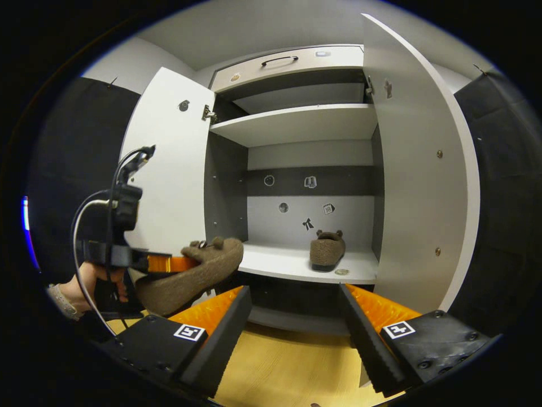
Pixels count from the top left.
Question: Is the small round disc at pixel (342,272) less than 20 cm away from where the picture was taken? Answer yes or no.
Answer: No.

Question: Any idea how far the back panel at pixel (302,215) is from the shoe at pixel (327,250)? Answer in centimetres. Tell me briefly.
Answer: 27.7 cm

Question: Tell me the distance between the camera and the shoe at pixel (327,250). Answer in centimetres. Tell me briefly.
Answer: Around 40.9 cm.

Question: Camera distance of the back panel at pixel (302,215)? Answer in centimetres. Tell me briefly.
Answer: Close to 67.3 cm.

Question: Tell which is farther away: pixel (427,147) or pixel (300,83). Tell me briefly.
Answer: Pixel (300,83) is more distant.

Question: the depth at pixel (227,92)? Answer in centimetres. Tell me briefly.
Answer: Estimated at 50.5 cm.

